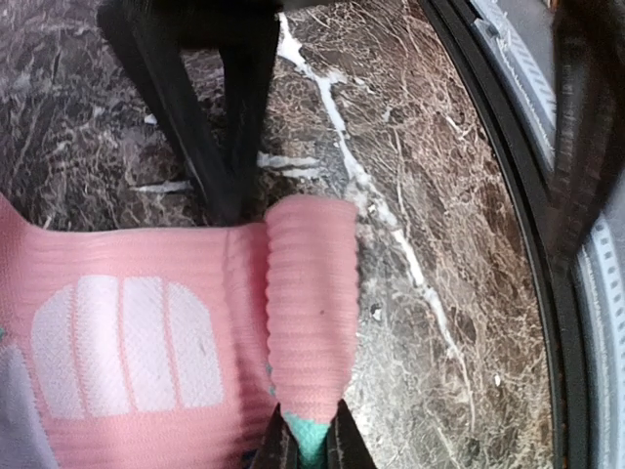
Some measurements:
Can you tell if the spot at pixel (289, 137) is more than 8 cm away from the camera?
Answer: Yes
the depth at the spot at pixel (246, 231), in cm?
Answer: 10.8 cm
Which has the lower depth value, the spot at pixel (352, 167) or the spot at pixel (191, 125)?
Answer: The spot at pixel (191, 125)
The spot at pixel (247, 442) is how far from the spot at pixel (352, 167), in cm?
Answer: 10.9 cm
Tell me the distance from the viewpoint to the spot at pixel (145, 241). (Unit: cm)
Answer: 9.7 cm
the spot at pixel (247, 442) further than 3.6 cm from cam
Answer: Yes
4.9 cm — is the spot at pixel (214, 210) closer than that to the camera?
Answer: No
